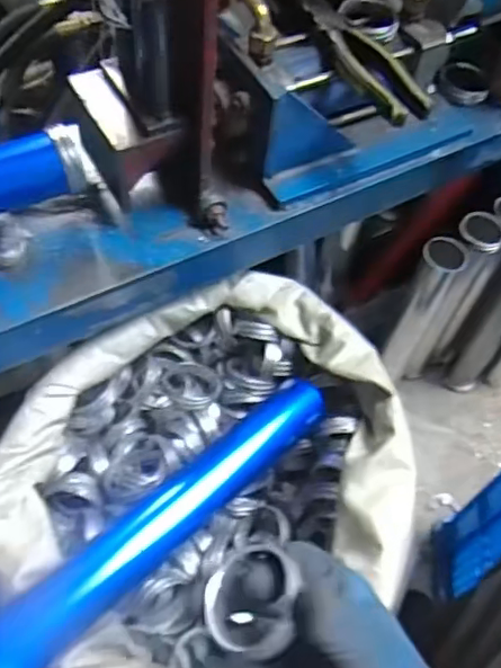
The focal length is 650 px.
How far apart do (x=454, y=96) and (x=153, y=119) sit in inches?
14.98

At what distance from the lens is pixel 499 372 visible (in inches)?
42.34

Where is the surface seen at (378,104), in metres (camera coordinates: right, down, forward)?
(0.113, -0.203, 0.562)

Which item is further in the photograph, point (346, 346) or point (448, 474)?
point (448, 474)

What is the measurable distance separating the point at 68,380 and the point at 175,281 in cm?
13.8

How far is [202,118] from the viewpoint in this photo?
1.658 feet

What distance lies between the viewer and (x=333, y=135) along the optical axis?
639mm

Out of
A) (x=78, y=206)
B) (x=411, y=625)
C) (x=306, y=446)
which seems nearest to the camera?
(x=78, y=206)

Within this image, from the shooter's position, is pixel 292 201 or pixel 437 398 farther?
pixel 437 398

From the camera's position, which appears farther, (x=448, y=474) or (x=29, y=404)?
(x=448, y=474)

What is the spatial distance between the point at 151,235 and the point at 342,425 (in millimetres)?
250

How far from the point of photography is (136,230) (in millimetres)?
587

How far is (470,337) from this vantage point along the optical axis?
3.263ft

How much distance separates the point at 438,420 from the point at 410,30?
0.632 meters

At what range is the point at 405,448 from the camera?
0.564 metres

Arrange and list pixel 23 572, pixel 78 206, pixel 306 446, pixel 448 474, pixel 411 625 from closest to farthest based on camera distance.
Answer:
1. pixel 23 572
2. pixel 78 206
3. pixel 306 446
4. pixel 411 625
5. pixel 448 474

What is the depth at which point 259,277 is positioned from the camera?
66.5 centimetres

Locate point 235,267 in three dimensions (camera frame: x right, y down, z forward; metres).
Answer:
(-0.015, -0.067, 0.655)

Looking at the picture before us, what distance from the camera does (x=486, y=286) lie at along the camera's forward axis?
893mm

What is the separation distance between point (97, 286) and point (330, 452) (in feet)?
0.861

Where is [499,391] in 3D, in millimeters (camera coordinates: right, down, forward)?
(419, 97, 1083)

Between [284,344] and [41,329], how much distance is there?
0.240m

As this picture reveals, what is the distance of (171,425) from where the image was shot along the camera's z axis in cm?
66.5
